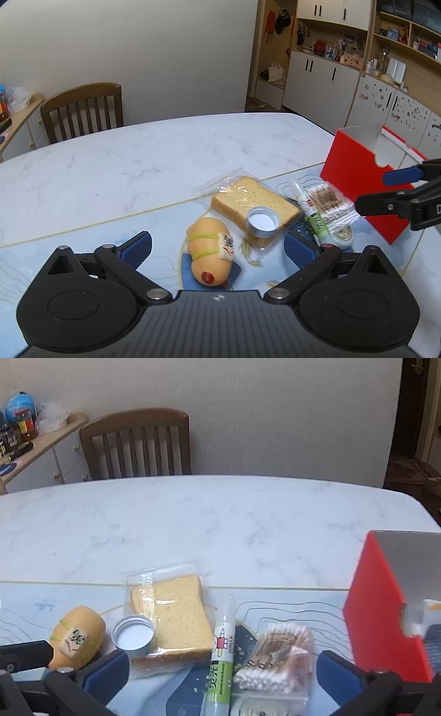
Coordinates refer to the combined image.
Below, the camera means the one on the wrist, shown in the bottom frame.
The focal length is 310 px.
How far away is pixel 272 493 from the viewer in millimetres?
526

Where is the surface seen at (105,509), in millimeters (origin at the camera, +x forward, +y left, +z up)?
(522, 205, 54)

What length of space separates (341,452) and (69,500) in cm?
106.0

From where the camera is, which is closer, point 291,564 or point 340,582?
point 340,582

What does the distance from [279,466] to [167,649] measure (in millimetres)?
1109

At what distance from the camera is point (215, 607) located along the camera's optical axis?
326mm

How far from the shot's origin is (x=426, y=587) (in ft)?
0.907

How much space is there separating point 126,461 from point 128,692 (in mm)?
1111

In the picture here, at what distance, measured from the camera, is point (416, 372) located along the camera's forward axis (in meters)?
2.128

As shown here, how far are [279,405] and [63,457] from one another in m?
0.825

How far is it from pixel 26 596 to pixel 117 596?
0.144m

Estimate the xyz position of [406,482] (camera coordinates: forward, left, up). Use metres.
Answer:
(2.257, -1.577, 0.520)

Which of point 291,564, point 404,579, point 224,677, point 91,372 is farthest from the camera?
point 91,372

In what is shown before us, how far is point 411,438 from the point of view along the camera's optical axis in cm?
252.5

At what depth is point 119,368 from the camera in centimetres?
102.8

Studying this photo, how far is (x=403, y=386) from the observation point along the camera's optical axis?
223.7 centimetres

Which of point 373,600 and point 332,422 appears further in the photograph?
point 332,422

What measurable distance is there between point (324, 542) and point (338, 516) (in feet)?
0.268

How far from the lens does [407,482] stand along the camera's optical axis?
225.8cm

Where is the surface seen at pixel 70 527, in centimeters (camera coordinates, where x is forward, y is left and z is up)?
(48.4, 25.7, 2.3)

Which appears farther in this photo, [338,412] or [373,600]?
[338,412]

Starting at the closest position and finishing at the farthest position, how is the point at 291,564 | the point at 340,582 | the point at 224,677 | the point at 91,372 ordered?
the point at 224,677, the point at 340,582, the point at 291,564, the point at 91,372

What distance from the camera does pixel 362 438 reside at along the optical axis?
114.7cm
